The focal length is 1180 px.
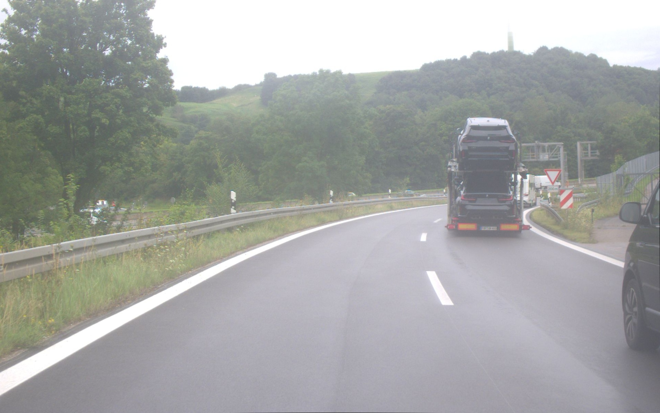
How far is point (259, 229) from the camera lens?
33.0 m

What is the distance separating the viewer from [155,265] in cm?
1759

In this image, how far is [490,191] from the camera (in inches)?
1395

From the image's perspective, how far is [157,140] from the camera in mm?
36482

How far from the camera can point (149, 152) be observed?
120 ft

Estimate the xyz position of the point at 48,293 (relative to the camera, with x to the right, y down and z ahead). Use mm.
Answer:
(-2856, 929, 12052)

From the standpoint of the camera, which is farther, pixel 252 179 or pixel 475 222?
pixel 475 222

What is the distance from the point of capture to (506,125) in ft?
115

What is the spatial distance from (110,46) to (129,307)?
2380 cm

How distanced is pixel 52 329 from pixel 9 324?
706 mm

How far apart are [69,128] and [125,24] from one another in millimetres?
3664

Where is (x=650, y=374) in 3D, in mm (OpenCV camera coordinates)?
(2684, 1422, 9811)

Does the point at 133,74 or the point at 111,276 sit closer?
the point at 111,276

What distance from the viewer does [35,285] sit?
12879 mm

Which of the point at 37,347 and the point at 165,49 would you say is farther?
the point at 165,49

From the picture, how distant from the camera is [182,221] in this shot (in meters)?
24.3

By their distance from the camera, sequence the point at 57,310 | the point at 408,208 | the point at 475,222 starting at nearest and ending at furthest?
the point at 57,310 → the point at 475,222 → the point at 408,208

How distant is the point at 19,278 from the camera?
12.5 m

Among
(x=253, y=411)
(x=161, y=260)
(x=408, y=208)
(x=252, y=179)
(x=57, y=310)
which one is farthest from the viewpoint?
(x=408, y=208)

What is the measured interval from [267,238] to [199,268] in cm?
1008

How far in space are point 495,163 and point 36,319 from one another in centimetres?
2512

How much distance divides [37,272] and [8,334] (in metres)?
2.32

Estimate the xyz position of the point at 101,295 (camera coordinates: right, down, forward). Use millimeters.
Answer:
(-2642, 1078, 13746)
